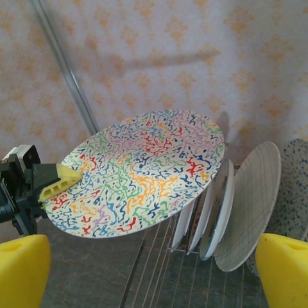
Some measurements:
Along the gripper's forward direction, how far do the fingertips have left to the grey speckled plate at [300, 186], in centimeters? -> 26.3 centimeters.
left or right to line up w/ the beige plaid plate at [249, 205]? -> Right.
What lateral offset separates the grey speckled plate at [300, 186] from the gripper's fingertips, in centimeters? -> Right 23.5 centimeters.
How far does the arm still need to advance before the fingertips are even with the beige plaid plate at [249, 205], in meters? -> 0.298 meters.
